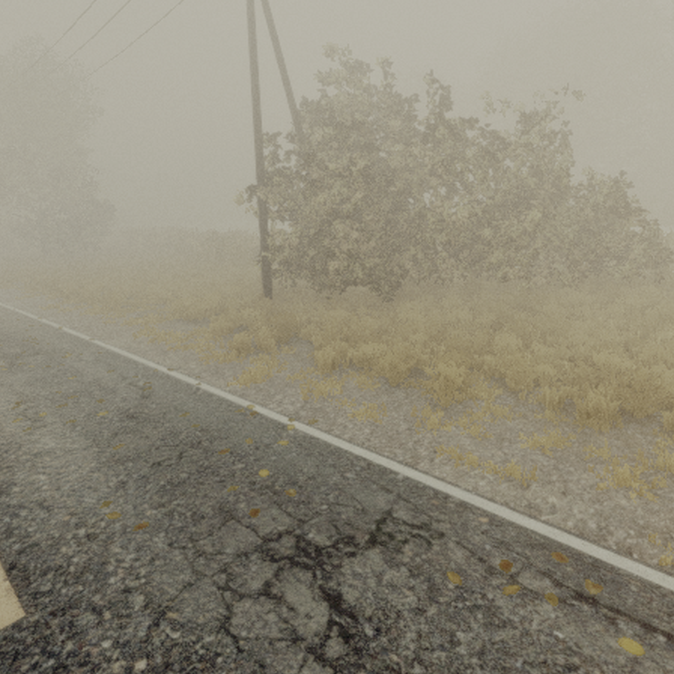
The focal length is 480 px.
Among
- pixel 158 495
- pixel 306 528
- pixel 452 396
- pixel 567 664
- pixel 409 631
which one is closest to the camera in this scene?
pixel 567 664

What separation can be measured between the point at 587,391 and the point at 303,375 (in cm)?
490

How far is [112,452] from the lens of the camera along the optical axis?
6.69 meters

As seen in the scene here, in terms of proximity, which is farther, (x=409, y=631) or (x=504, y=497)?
(x=504, y=497)

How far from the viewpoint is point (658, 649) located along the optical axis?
137 inches

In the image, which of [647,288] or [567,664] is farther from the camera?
[647,288]

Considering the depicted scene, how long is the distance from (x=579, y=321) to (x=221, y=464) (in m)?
8.32

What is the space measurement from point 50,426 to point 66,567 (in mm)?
3555

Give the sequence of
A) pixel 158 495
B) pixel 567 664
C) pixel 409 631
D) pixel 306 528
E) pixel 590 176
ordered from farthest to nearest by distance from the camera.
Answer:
pixel 590 176, pixel 158 495, pixel 306 528, pixel 409 631, pixel 567 664

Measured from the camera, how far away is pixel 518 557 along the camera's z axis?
4.37 metres

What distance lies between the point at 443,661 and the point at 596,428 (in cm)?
428

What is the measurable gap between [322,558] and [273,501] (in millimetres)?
1051

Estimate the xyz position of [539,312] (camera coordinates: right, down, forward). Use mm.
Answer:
(5116, -673, 11963)

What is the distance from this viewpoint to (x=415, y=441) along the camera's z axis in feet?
22.1

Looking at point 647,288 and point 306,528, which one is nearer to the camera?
point 306,528

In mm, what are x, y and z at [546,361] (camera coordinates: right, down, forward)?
(3832, 411, 8738)

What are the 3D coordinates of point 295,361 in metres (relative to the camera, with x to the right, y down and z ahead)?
(-0.85, 0.46, 10.24)

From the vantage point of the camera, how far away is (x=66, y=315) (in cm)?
1667

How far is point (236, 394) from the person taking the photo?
8.68 m

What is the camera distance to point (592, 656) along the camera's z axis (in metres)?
3.46
